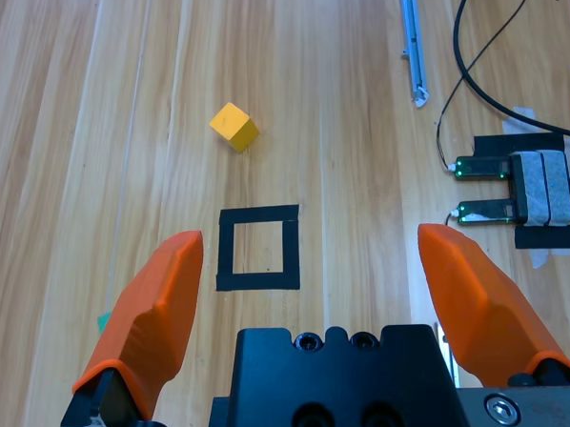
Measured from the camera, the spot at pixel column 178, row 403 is 42 centimeters away.
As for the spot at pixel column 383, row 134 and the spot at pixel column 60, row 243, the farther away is the spot at pixel column 60, row 243.
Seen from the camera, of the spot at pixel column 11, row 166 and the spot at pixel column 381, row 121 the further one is the spot at pixel column 11, row 166.
